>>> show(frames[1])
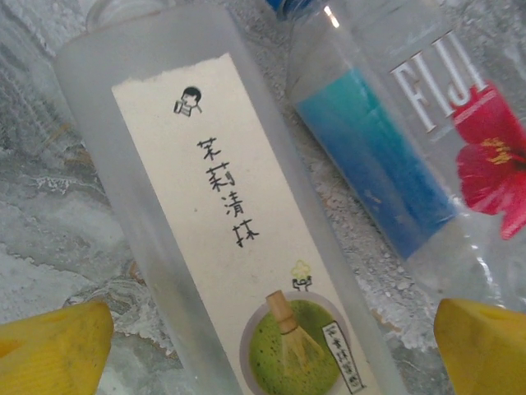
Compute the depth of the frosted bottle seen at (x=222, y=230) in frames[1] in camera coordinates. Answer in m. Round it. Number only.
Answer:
0.08
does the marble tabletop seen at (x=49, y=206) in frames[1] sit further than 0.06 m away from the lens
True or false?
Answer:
true
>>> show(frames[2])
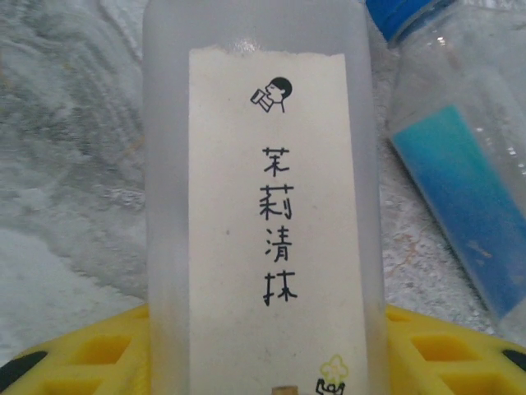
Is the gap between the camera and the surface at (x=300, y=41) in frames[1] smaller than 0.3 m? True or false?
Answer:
true
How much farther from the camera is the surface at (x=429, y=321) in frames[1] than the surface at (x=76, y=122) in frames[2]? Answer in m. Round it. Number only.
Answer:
0.03
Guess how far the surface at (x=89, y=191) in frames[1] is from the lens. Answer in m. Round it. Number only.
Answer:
0.13
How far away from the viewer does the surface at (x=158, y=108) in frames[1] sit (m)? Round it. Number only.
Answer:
0.08
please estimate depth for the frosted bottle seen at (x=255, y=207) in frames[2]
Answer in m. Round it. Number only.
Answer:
0.06
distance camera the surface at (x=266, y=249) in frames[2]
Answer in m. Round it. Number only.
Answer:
0.06
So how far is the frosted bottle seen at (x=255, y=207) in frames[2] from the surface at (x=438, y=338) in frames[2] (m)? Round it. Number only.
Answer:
0.05
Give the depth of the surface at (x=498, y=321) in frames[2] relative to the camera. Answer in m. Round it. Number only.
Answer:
0.14
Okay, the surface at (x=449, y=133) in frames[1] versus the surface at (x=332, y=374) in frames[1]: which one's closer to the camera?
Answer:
surface at (x=332, y=374) in frames[1]
